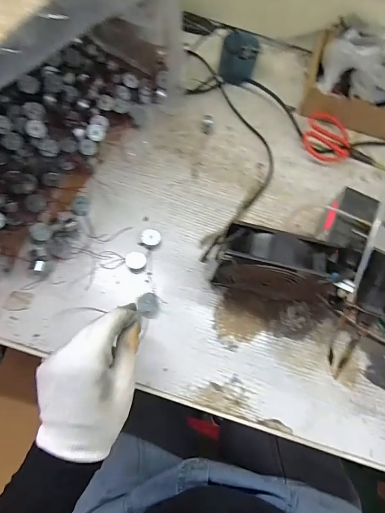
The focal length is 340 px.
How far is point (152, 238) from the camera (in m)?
0.456
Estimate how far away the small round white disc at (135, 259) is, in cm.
45.3
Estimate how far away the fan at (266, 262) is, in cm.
40.6
